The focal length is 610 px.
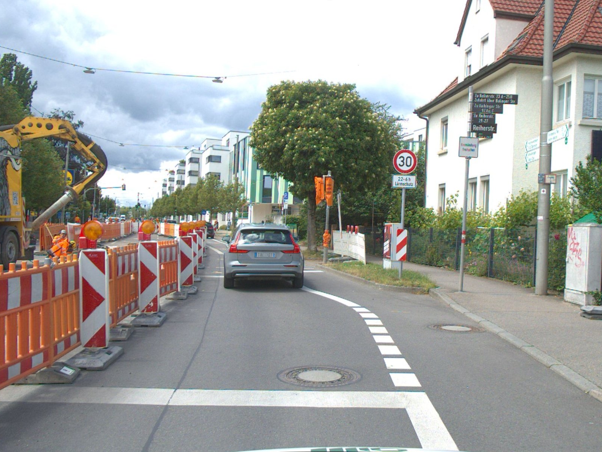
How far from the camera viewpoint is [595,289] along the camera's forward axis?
1123 cm

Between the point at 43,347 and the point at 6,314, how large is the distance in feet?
2.57

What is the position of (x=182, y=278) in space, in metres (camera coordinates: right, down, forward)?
(-2.62, 1.11, 13.57)

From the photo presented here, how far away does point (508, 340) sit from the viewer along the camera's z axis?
8.08 m

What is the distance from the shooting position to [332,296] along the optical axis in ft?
42.2

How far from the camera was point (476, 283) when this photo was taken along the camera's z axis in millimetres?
14802

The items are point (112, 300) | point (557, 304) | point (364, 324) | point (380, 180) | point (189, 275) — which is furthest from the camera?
point (380, 180)

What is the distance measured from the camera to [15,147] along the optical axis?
1770cm

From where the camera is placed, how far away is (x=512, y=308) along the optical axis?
10.9 meters

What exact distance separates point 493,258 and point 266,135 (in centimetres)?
1144

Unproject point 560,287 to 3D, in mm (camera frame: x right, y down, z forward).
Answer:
(5689, 1290, 13110)

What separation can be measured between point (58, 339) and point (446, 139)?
26.2 metres

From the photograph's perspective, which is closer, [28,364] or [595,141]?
[28,364]

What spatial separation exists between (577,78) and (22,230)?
18559 mm

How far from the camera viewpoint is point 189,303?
455 inches

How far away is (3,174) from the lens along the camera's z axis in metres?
17.0

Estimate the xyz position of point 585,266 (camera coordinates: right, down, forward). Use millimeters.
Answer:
(5444, 737, 11414)

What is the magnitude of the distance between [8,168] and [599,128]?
18917 millimetres

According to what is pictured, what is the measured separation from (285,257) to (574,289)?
591 centimetres

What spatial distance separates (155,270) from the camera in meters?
9.22

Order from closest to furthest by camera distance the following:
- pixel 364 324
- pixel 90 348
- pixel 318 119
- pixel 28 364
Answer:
pixel 28 364
pixel 90 348
pixel 364 324
pixel 318 119

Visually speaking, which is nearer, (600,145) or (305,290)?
(305,290)

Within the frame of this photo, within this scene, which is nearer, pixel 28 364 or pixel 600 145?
pixel 28 364
